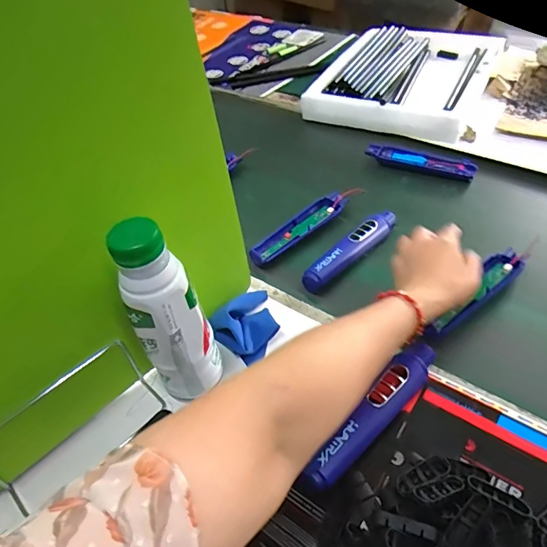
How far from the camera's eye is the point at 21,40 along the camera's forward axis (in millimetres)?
200

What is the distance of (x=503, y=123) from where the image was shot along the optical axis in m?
0.75

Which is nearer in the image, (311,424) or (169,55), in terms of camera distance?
(311,424)

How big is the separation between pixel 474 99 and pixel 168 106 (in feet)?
2.17

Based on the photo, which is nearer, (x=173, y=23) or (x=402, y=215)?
(x=173, y=23)

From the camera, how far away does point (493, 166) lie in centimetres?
67.8

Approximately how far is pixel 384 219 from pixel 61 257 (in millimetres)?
419

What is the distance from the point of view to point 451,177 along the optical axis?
0.67 meters

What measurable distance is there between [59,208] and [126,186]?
6.0cm

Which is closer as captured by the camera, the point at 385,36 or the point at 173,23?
the point at 173,23

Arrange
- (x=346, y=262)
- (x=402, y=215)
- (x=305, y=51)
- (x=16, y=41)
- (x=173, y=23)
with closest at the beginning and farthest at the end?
1. (x=16, y=41)
2. (x=173, y=23)
3. (x=346, y=262)
4. (x=402, y=215)
5. (x=305, y=51)

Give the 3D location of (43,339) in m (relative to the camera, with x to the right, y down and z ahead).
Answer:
(-0.206, 0.059, 0.392)

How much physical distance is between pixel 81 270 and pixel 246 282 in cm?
19.1

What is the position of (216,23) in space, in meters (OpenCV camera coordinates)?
(-0.167, -0.731, 1.278)

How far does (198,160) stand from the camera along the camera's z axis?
0.40m

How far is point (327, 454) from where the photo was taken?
1.203 ft

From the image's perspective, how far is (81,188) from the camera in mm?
320

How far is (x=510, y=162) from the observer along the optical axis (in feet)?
2.23

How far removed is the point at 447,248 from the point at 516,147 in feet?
1.25

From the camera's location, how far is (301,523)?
354 mm

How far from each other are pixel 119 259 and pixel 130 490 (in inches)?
6.38

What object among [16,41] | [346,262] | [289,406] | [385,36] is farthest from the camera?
[385,36]

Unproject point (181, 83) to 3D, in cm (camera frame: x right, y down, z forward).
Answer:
(-7.4, -15.2, 34.8)
